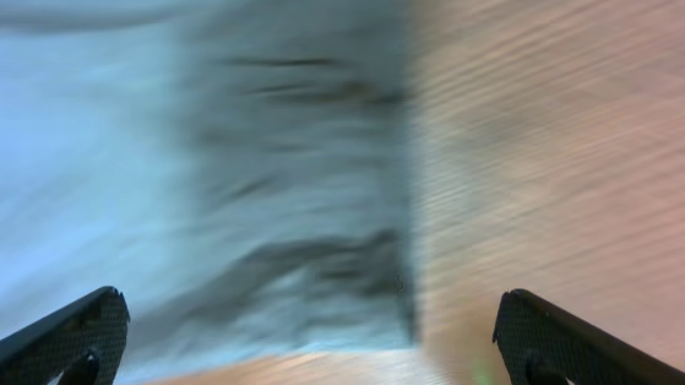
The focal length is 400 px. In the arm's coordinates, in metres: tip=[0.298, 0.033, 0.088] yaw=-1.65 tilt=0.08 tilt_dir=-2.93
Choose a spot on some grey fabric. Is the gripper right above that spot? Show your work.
Grey fabric: at (163, 86)
Spot straight below the gripper: (307, 136)
Gap right in the image ≈ -0.062 m
Gap up in the image ≈ 0.022 m
Image right, in the arm's axes = (cos(yaw), sin(yaw)) = (cos(-1.65), sin(-1.65)) = (-0.079, -0.997)
Image up, in the arm's axes = (-sin(yaw), cos(yaw)) = (0.997, -0.079)
Move = gap right · image right + gap up · image up = -0.062 · (-0.079, -0.997) + 0.022 · (0.997, -0.079) = (0.027, 0.060) m
Goal = tip + move = (0.298, 0.033) + (0.027, 0.060) = (0.325, 0.093) m
Length of the move = √(0.027² + 0.060²) = 0.066 m
Lined up (within 0.02 m)? 0.066 ≥ 0.02, so no
